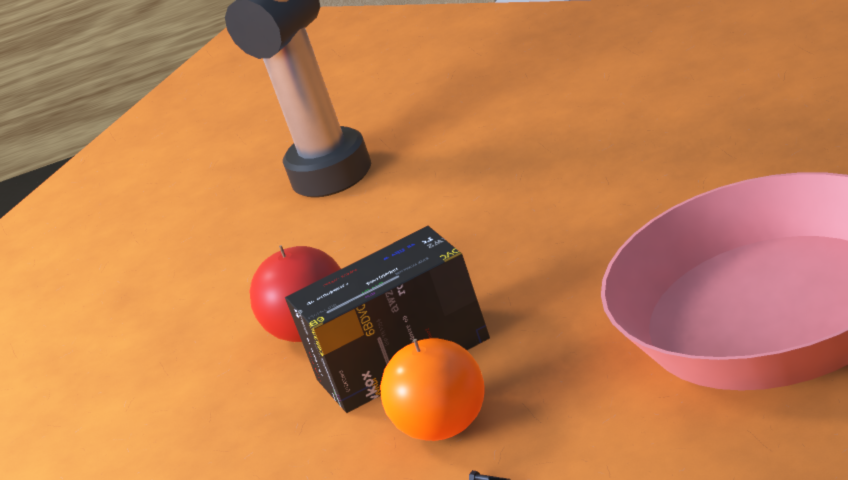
In terms of distance from the camera, does the spot at pixel [201, 44] exceed the spot at pixel [596, 243]? Return a boolean. true
From the camera's viewpoint, is the spot at pixel [620, 39] closer in than the box at pixel [385, 313]? Return a boolean. false
Could you estimate how far the spot at pixel [746, 327] is from the camera? 1.40 m
From the camera, how far is the spot at pixel [794, 351]? 1.29 m
